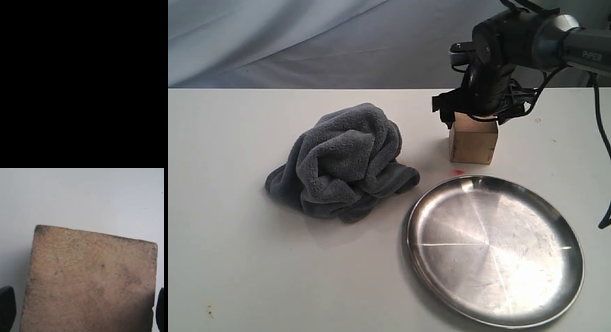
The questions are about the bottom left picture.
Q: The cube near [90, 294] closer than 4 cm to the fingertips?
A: Yep
